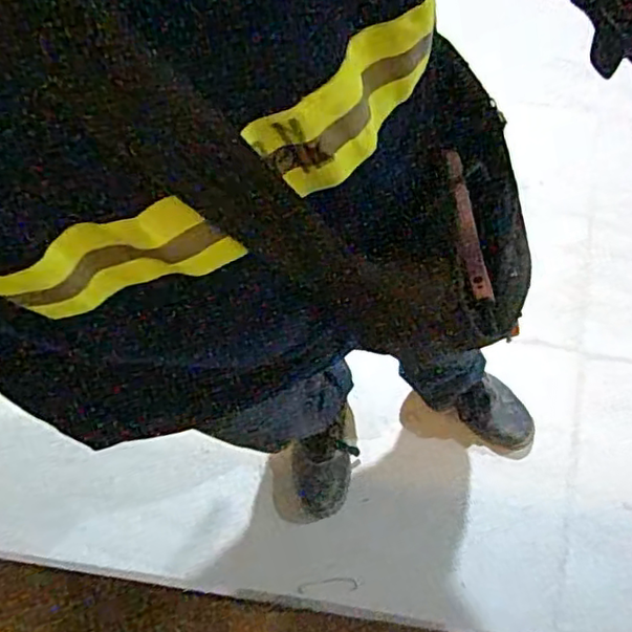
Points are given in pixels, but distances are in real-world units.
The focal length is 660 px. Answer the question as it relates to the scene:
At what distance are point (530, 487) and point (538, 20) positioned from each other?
48.22 inches

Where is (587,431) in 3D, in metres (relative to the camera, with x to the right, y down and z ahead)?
(0.577, 0.243, 1.287)

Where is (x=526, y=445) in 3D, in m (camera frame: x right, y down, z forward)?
(0.434, 0.264, 1.257)

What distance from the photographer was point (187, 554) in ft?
4.293

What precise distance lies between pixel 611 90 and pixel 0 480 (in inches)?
64.09

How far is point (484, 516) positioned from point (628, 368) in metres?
0.539

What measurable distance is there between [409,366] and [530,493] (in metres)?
0.388

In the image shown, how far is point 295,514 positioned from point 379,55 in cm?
110.3

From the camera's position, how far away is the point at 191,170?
1.051 feet

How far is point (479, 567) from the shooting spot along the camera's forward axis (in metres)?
1.203

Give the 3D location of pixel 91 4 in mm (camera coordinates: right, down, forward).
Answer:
(-88, -128, 298)

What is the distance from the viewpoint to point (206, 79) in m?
0.303

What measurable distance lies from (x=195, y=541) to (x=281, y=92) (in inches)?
46.22

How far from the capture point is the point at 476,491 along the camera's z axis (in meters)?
1.265

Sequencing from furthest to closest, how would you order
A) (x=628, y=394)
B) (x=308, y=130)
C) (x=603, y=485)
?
(x=628, y=394)
(x=603, y=485)
(x=308, y=130)

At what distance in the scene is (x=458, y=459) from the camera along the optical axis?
4.279ft

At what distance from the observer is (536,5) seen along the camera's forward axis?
1.713 metres

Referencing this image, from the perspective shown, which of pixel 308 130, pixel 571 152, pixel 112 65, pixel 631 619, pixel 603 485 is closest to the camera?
pixel 308 130

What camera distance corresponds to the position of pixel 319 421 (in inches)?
45.19

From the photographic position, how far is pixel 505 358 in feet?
4.632

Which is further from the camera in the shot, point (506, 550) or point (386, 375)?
point (386, 375)

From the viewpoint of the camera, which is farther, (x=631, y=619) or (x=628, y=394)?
(x=628, y=394)
